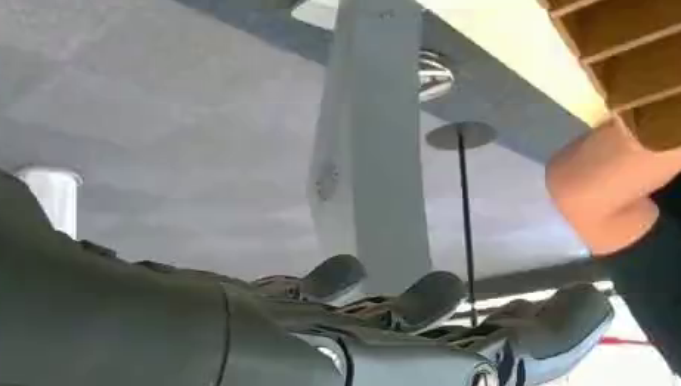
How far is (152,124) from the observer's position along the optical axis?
240.0cm

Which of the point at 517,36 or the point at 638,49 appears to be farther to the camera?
the point at 517,36

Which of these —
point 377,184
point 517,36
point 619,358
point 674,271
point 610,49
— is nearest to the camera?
point 610,49

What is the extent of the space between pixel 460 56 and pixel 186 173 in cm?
146.2

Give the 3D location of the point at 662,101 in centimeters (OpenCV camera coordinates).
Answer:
(14.0, -3.9, 26.1)

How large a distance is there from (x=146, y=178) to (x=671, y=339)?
2572mm

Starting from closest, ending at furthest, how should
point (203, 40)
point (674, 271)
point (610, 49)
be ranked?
1. point (610, 49)
2. point (674, 271)
3. point (203, 40)

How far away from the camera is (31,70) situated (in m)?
2.006

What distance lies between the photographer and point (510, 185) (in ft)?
10.692

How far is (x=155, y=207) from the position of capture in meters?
3.393

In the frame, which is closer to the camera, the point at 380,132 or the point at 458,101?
the point at 380,132

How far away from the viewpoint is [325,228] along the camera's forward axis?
1.455 metres

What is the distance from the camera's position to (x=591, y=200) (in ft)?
1.959

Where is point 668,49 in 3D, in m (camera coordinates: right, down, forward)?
(0.132, -0.057, 0.240)

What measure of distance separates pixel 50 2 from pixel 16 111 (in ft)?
2.430

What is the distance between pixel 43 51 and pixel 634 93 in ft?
6.352

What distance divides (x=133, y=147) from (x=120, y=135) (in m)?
0.118

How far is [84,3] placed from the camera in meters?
1.670

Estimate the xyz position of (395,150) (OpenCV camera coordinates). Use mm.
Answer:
(128, -99, 1453)

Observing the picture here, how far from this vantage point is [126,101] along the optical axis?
7.278 ft

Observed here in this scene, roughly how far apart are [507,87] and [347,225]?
1.079 metres

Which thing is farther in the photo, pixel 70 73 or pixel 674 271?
pixel 70 73

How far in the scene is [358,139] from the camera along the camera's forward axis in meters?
1.405
